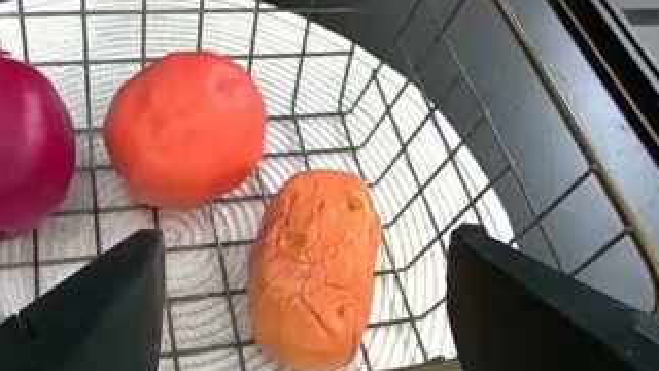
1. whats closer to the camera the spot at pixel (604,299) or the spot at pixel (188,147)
spot at pixel (604,299)
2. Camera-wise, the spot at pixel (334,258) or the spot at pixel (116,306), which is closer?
spot at pixel (116,306)
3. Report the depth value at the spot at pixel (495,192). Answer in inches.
15
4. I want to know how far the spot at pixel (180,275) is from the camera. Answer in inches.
12
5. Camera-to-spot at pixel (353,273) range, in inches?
11
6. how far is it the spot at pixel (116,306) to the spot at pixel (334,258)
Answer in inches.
8
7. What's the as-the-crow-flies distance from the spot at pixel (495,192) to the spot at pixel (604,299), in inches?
12
